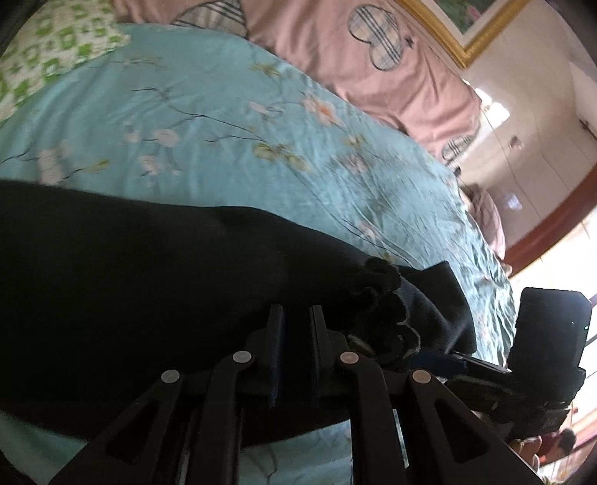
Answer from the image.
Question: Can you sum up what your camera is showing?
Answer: My camera shows a piece of black clothing or fabric spread out on a bed with a floral sheet, with my black gripper in front of it.

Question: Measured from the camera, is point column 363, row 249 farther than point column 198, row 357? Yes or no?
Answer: Yes.

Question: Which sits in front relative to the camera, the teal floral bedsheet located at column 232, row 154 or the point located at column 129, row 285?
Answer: From the camera's viewpoint, the closer of the teal floral bedsheet located at column 232, row 154 and the point located at column 129, row 285 is the point located at column 129, row 285.

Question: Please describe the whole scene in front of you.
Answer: I'm looking at a bed covered with a light blue floral sheet, with a piece of black fabric lying across it. Behind it are a pink pillow with plaid patches and a green-and-white patterned one, and part of a gold picture frame shows near a pale wall. My black gripper fingers reach in from the bottom, and another dark mechanical device is at the right.

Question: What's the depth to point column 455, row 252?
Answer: Seen from the camera, point column 455, row 252 lies at a depth of 0.375 m.

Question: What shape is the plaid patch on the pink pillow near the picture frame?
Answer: The plaid patch is roughly heart-shaped.

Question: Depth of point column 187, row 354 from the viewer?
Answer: The range from the camera to point column 187, row 354 is 0.096 m.

